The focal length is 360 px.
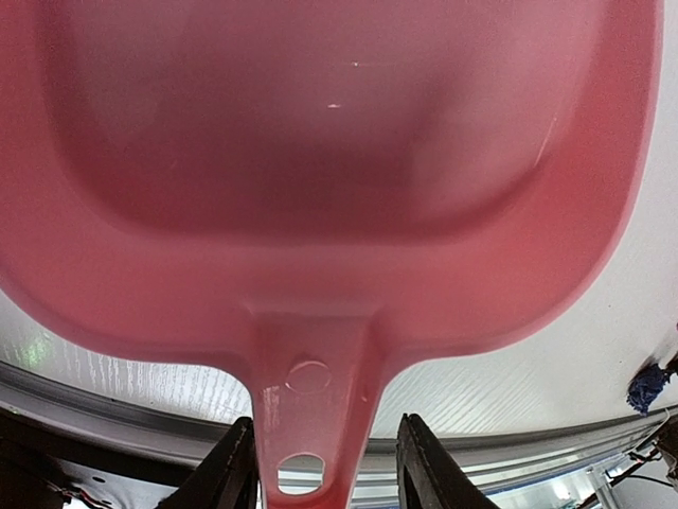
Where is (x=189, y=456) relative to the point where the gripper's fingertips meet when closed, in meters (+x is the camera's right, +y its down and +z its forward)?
(-0.058, 0.035, 0.034)

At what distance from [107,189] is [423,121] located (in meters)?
0.070

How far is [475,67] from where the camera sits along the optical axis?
67 millimetres

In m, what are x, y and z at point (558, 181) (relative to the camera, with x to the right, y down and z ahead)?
(0.057, -0.017, 0.077)

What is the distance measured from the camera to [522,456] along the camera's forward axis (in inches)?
7.58

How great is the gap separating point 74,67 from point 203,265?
2.03 inches

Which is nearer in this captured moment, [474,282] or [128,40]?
[128,40]

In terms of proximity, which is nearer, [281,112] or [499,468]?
[281,112]

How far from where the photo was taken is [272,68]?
2.47 inches

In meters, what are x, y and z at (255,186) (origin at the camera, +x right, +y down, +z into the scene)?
(-0.015, -0.013, 0.075)

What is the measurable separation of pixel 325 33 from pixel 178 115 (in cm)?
3.3

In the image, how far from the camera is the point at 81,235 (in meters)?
0.066

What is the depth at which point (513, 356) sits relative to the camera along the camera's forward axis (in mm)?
134

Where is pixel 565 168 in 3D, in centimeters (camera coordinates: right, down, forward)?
(5.9, -2.0, 7.6)

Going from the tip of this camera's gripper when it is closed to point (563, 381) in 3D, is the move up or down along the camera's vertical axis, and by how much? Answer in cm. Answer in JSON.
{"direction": "down", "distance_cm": 2.0}

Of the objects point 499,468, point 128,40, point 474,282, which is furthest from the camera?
point 499,468

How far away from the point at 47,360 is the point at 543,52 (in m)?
0.179

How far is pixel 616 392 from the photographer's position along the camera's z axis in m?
0.201

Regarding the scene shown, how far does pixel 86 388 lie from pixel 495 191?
6.06 inches

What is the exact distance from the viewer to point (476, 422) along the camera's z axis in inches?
6.46

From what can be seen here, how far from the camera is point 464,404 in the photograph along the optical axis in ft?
0.491

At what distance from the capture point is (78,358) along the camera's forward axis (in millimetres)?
101

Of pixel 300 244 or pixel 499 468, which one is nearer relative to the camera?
pixel 300 244

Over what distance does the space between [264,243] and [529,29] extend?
0.079 meters

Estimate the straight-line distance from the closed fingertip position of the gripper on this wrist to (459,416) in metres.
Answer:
0.094

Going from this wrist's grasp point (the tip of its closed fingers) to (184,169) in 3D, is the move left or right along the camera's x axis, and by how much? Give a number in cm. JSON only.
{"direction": "left", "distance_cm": 3.0}

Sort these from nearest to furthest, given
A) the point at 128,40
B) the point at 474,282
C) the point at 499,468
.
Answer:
1. the point at 128,40
2. the point at 474,282
3. the point at 499,468
